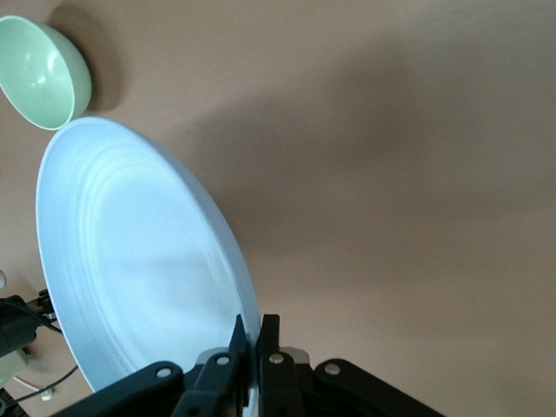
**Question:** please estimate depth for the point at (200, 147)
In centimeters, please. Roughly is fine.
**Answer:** 44 cm

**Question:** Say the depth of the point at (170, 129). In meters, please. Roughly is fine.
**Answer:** 0.45 m

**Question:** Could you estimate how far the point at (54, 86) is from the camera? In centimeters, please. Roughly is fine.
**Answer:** 46 cm

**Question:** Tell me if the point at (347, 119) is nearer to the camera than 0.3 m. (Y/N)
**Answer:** N

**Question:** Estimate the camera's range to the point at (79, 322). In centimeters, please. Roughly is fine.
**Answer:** 25 cm

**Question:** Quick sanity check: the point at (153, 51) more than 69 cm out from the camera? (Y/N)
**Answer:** N

